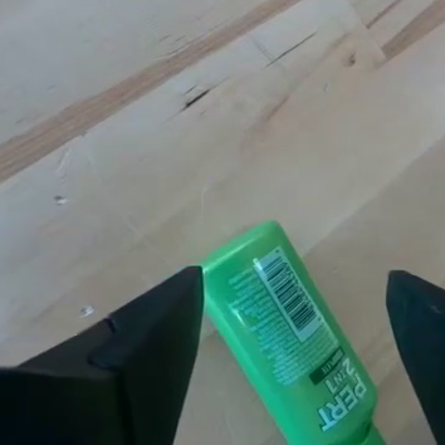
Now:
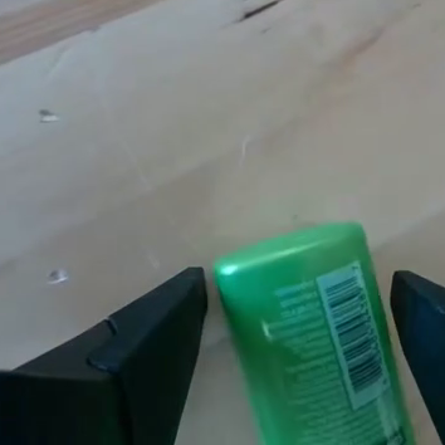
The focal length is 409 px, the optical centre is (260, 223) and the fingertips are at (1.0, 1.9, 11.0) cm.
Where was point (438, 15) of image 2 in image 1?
[324, 79]
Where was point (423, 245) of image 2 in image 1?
[340, 242]
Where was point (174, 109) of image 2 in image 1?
[149, 178]
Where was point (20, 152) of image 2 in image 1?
[45, 228]
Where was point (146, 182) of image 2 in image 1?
[137, 232]
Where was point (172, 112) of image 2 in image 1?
[148, 180]
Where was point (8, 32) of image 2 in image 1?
[24, 147]
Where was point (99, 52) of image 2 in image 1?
[91, 148]
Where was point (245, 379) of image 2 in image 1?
[227, 352]
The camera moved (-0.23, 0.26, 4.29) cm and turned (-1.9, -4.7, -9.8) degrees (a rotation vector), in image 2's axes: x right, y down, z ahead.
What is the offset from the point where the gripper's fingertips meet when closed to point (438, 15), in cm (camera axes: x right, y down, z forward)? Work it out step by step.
Match in image 1: (324, 79)
Lens distortion: small
Without the rotation = (324, 79) rotated by (1.9, 4.7, 9.8) degrees = (385, 77)
Shift in y = 77 - 15 = 62 px
Pixels from centre = 77 - 223 = -146 px
Depth = (focal length · move down - pixels from centre · move ahead) / shift = (409 · 0.26 - (-146) · 4.29) / 62 = (106.34 - (-626.34)) / 62 = 732.68 / 62 = 11.8 cm
Right of the camera = (x - centre x) · depth / focal length = (438 - 260) · 11.8 / 409 = 5.1 cm
Down from the camera = (y - centre y) · depth / focal length = (15 - 223) · 11.8 / 409 = -6.0 cm
Offset = (right, down, depth) - fingertips = (5.1, -6.0, 11.8) - (1.0, 1.9, 11.0) = (4.1, -7.9, 0.8) cm
If I closed now, would that point be between the fingertips? no
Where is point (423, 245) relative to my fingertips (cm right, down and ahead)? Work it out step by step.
Match in image 1: (340, 242)
Lens distortion: small
Without the rotation = (340, 242) rotated by (1.9, 4.7, 9.8) degrees = (372, 245)
Shift in x = 372 - 423 = -51 px
Pixels from centre = 372 - 260 = 112 px
Depth = (focal length · move right - pixels from centre · move ahead) / shift = (409 · (-0.23) - 112 · 4.29) / (-51) = (-94.07 - 480.48) / (-51) = -574.55 / (-51) = 11.3 cm
Right of the camera = (x - centre x) · depth / focal length = (423 - 260) · 11.3 / 409 = 4.5 cm
Down from the camera = (y - centre y) · depth / focal length = (245 - 223) · 11.3 / 409 = 0.6 cm
Offset = (right, down, depth) - fingertips = (4.5, 0.6, 11.3) - (1.0, 1.9, 11.0) = (3.5, -1.3, 0.3) cm
If I closed now, would that point be between the fingertips? maybe
